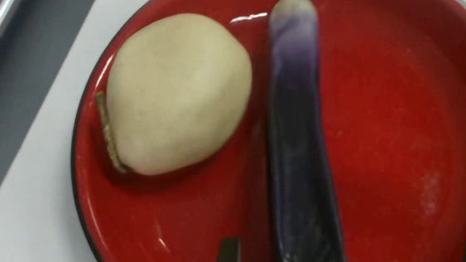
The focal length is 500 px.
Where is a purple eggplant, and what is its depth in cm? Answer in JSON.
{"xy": [303, 178], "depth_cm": 24.4}
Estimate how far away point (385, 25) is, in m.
0.313
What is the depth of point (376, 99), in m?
0.301
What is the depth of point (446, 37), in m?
0.295
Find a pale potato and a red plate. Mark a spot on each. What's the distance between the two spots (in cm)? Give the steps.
Pale potato: pixel (179, 91), depth ≈ 24.7 cm
Red plate: pixel (413, 128), depth ≈ 29.3 cm
Difference across the image ≈ 13.0 cm
Depth difference = 29.3 - 24.7 = 4.6 cm
Straight-line distance = sqrt(difference across the image^2 + depth difference^2) = sqrt(13.0^2 + 4.6^2) = 13.8 cm
